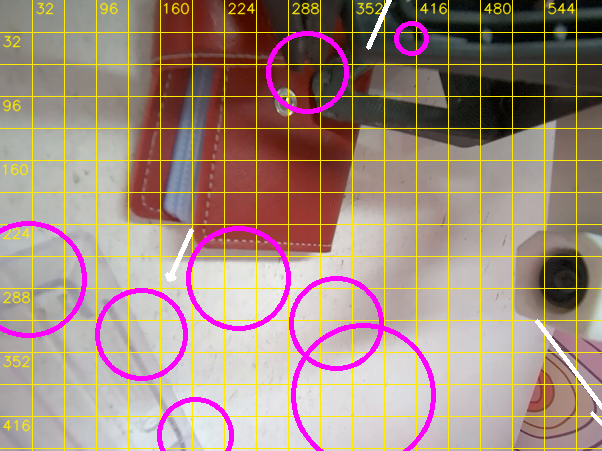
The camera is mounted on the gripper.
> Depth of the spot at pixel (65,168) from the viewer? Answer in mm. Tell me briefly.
Looks like 94 mm.
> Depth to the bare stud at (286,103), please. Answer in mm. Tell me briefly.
Somewhere near 114 mm.
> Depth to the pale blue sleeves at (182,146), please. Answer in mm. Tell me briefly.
It's about 103 mm away.
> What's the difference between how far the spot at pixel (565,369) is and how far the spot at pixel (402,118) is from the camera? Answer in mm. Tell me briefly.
Roughly 434 mm farther from the camera.
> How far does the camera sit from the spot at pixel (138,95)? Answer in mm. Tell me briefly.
101 mm, roughly.
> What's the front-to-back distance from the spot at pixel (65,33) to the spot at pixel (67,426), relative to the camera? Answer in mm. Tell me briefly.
Depth difference is 25 mm.
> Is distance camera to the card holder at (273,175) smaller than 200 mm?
yes
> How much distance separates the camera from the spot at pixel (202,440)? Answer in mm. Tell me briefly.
Depth: 148 mm.
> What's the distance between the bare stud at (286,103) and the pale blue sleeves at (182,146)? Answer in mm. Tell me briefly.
approx 39 mm
